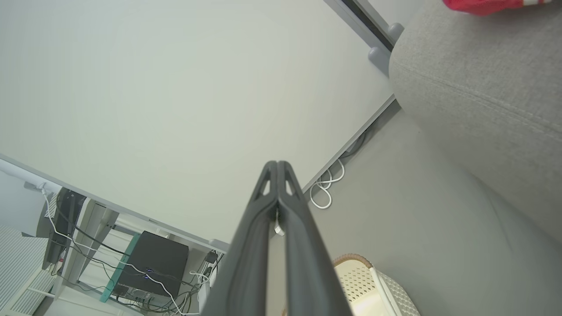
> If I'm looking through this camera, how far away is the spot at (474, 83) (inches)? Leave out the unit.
8.0
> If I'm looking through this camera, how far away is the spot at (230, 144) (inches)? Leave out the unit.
28.5
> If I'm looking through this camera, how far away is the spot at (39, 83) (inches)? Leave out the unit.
22.4
